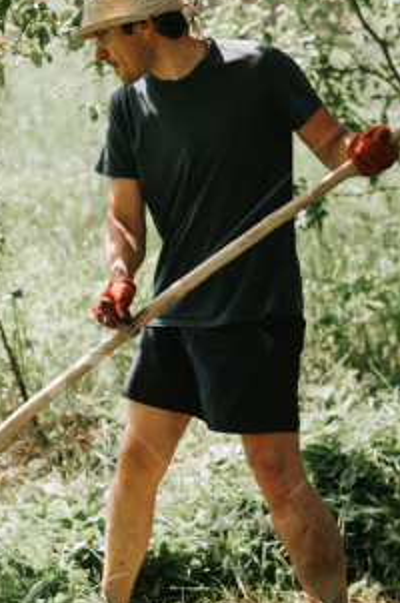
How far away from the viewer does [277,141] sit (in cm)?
337

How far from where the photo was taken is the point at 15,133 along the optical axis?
1081 cm

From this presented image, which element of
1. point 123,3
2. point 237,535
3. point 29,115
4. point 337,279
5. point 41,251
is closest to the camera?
point 123,3

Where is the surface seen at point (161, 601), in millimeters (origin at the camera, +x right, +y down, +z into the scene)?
(-129, 989, 3902)

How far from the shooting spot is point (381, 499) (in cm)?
416

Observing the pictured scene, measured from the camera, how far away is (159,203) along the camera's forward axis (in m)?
3.54

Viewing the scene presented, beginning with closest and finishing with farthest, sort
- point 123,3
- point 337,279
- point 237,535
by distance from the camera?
point 123,3
point 237,535
point 337,279

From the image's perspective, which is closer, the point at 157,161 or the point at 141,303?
the point at 157,161

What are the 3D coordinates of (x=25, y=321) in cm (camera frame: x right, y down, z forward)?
(-84, 9, 561)

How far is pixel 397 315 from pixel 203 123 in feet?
9.18

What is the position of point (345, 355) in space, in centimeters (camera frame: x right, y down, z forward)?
(70, 26, 569)

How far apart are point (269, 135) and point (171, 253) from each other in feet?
1.52

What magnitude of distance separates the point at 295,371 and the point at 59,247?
12.9 ft

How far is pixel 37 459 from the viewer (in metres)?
5.18

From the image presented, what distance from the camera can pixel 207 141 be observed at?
3323 millimetres

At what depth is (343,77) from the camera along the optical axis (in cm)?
561

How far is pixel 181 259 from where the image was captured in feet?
11.4

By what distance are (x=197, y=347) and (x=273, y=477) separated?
0.42m

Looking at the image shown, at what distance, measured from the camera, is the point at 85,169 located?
912 cm

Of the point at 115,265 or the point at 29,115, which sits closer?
the point at 115,265

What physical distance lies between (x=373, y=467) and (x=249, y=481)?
18.1 inches

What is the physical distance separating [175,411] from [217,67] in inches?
40.2

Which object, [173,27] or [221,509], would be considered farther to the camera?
[221,509]
